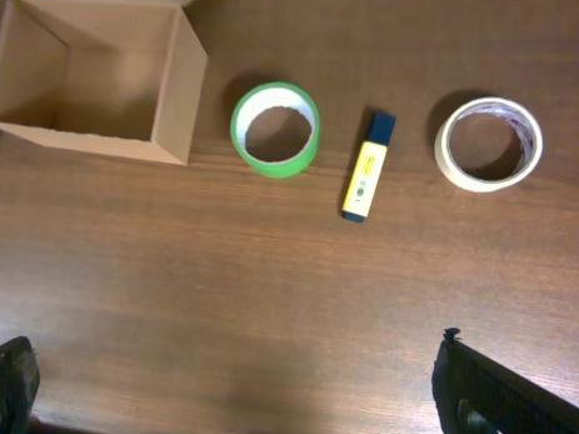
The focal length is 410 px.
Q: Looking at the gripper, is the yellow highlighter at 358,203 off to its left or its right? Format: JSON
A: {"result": "right"}
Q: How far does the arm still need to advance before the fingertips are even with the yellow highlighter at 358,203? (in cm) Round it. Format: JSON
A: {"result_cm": 31}
